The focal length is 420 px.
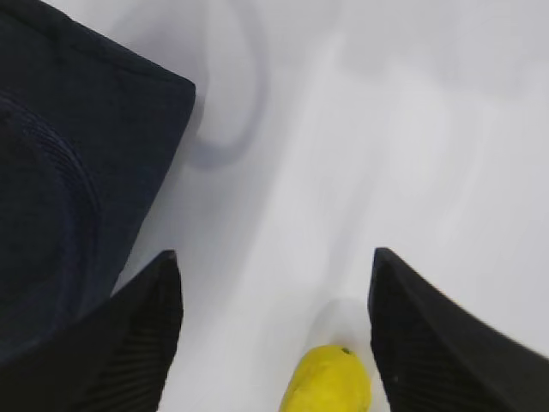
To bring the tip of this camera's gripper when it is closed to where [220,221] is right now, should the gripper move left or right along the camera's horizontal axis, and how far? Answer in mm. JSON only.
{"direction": "left", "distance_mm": 38}

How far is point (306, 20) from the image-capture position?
302 millimetres

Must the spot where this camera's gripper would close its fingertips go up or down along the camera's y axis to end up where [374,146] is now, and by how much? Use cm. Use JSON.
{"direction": "up", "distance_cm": 5.4}

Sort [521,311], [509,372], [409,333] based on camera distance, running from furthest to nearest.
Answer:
[521,311] → [409,333] → [509,372]

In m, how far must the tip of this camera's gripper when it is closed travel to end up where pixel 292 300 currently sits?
0.158

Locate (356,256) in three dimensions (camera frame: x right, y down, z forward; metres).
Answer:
(0.050, 0.041, 0.262)

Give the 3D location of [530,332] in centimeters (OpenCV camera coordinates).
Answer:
(13.5, 7.6, 22.5)

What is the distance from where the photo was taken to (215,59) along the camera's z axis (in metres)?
0.323

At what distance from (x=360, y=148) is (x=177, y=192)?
13.8cm

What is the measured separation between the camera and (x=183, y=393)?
28.9 centimetres

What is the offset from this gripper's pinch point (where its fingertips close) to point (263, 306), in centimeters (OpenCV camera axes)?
(-0.7, 5.1, 15.7)

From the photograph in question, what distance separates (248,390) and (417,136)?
0.636ft

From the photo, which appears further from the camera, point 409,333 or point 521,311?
point 521,311

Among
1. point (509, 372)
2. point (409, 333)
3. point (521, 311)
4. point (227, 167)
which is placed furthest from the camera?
point (227, 167)

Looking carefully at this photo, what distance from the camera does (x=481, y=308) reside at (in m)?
0.235

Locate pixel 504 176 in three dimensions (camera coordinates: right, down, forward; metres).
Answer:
(0.130, -0.008, 0.241)

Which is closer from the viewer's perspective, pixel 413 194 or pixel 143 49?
pixel 413 194

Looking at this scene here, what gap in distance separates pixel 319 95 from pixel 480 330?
0.228 m

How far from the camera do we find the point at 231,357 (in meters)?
0.280

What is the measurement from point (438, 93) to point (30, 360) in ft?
0.833

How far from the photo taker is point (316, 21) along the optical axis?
29.9 cm

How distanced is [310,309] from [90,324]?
0.201 m

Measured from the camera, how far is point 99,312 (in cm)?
8.5

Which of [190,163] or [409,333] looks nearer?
[409,333]

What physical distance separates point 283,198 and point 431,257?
9.9 centimetres

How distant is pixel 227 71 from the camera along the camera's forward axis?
1.041 ft

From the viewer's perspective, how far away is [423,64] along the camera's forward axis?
0.268 metres
